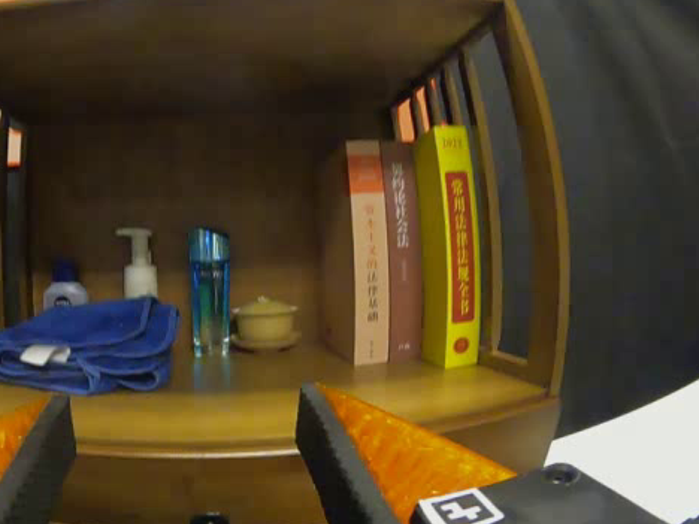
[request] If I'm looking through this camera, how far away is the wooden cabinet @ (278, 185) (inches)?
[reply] Depth: 27.9 in.
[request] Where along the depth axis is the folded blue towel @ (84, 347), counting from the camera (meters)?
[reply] I'd say 0.412 m.
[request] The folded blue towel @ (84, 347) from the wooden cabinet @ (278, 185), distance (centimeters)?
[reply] About 40.0 cm, straight-line.
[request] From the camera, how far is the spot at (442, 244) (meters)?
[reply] 0.521 m from the camera.
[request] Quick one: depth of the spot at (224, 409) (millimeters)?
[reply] It's roughly 399 mm from the lens.
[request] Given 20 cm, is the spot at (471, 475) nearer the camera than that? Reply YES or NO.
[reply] YES.
